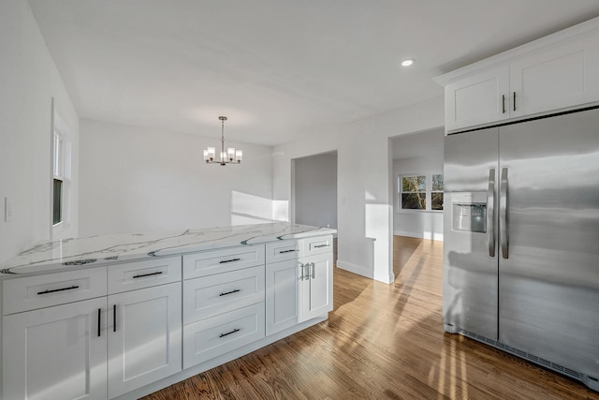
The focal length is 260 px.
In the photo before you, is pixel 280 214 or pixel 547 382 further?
pixel 280 214

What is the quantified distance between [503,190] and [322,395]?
2011 mm

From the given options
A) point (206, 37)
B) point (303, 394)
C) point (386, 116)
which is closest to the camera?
point (303, 394)

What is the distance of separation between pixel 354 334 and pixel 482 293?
1.16 meters

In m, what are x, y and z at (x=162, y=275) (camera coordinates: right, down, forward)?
(-0.87, 0.48, 1.66)

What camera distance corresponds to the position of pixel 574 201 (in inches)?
70.2

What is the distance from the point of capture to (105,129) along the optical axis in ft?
14.5

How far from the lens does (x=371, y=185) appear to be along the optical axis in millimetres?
4105

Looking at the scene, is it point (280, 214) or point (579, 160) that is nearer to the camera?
point (579, 160)

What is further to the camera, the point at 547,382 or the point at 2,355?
the point at 547,382

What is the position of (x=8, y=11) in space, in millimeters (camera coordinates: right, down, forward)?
(-1613, -1044, 1444)

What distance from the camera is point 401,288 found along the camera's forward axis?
3625 millimetres

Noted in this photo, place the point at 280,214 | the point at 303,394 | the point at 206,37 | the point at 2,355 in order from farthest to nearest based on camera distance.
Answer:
the point at 280,214 > the point at 206,37 > the point at 303,394 > the point at 2,355

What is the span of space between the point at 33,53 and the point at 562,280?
4.11 metres

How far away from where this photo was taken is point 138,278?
1579 millimetres

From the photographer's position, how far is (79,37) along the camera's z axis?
6.88ft

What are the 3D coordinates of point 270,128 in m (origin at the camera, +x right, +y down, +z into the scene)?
(-0.53, -1.33, 4.87)

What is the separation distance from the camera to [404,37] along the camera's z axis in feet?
6.86

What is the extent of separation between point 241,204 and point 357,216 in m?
2.84

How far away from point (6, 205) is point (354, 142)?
403cm

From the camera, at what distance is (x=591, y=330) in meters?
1.73

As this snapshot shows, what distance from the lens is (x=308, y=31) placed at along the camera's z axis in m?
2.02

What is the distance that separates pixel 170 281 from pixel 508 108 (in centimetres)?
288
